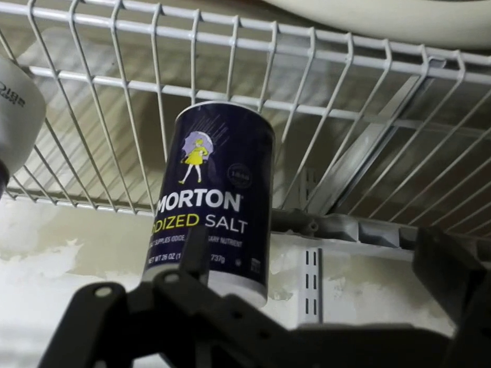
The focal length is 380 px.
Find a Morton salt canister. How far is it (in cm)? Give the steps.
Position in the image: (216, 187)
Opposite edges: (161, 188), (270, 209)
Size in pixels = √((270 - 161)² + (209 - 188)²) = 111 px
Real size ≈ 7.7 cm
Distance = focal length · real size / size in pixels = 380 · 7.7 / 111 = 26.4 cm
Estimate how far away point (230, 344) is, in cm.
8.4
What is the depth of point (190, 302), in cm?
10.1
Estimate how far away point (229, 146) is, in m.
0.266
